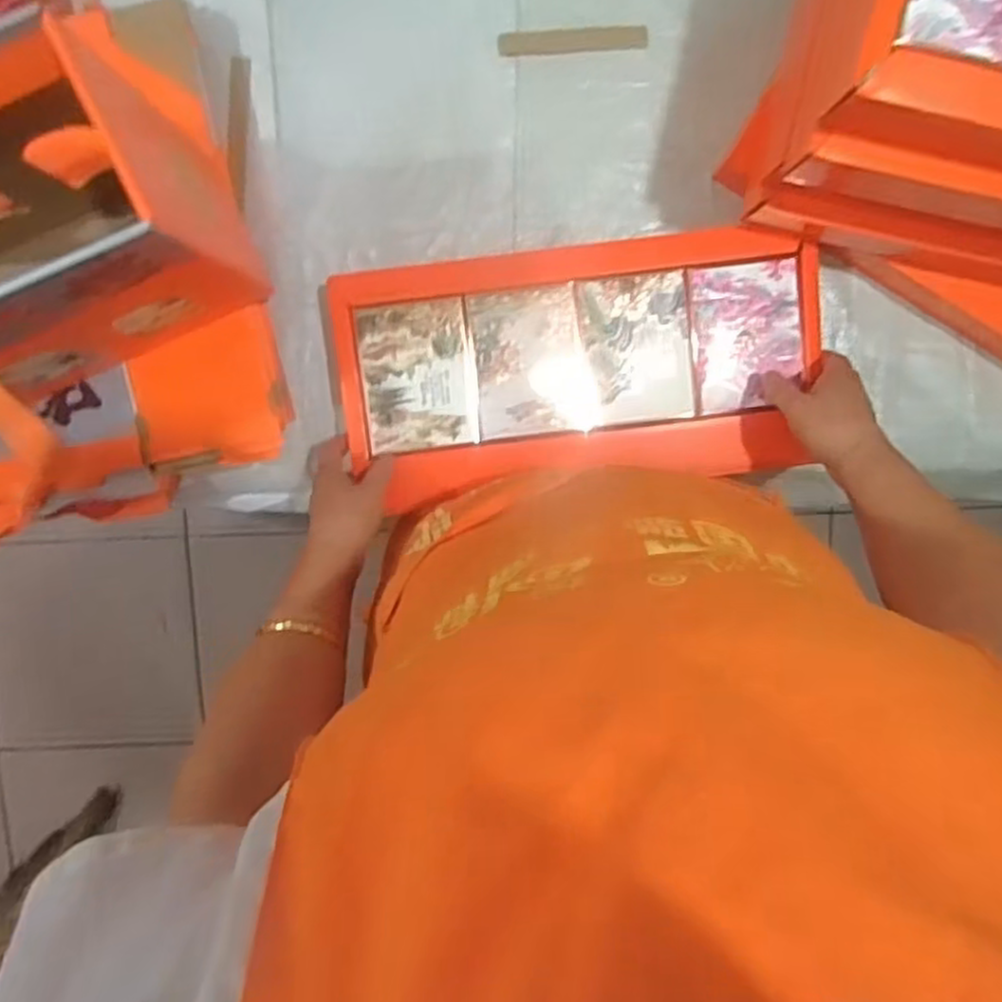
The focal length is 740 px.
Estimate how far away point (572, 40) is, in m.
0.664
